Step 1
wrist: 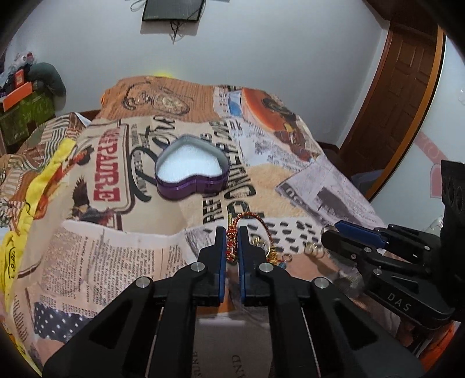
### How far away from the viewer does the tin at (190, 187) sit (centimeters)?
approx. 22.5 centimetres

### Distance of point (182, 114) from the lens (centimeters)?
approx. 48.6 centimetres

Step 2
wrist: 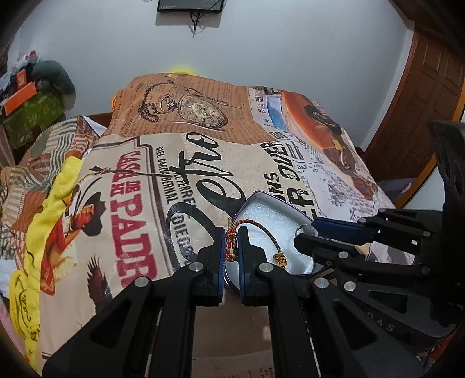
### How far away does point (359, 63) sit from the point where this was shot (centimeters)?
approx. 100.2 centimetres

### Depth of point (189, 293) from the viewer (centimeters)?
approx. 6.2 centimetres

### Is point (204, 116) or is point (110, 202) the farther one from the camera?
point (204, 116)

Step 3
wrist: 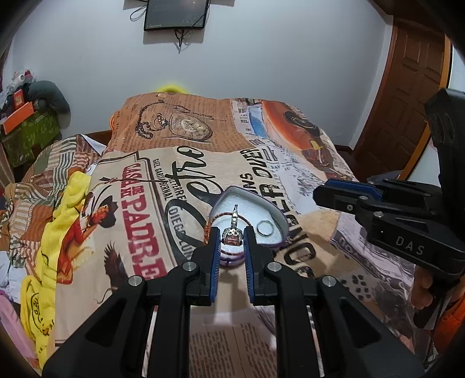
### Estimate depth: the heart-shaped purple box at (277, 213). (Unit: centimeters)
approx. 22.2 centimetres

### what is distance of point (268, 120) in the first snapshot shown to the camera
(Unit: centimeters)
approx. 62.3 centimetres

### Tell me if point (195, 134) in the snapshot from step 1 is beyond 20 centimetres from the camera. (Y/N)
Y

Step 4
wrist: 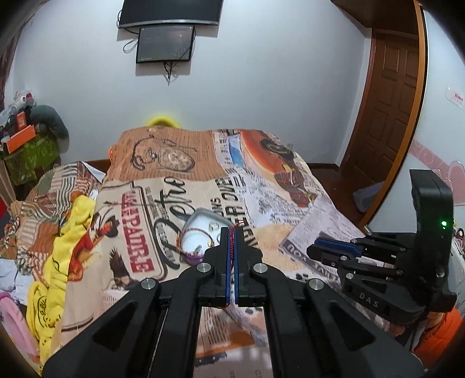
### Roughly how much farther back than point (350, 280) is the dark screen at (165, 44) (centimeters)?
approx. 75.1 centimetres

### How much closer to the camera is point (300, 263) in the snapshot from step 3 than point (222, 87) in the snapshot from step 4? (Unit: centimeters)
105.8 centimetres

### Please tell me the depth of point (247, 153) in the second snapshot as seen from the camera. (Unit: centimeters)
approx. 30.5 centimetres

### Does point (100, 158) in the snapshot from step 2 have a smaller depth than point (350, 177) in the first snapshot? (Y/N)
Y

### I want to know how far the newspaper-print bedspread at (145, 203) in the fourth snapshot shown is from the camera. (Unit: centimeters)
approx. 36.6 centimetres

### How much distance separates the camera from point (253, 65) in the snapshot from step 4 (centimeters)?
approx. 118.7 centimetres

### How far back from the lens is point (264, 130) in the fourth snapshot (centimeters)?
approx. 157.4 centimetres

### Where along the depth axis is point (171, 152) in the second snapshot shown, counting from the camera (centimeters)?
approx. 27.2 centimetres

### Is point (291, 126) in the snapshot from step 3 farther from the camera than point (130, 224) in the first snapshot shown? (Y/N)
Y

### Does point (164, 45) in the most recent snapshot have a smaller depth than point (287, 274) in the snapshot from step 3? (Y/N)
N

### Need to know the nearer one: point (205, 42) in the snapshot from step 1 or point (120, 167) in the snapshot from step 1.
point (120, 167) in the snapshot from step 1

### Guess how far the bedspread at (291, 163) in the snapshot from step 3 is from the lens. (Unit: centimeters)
approx. 38.2 centimetres

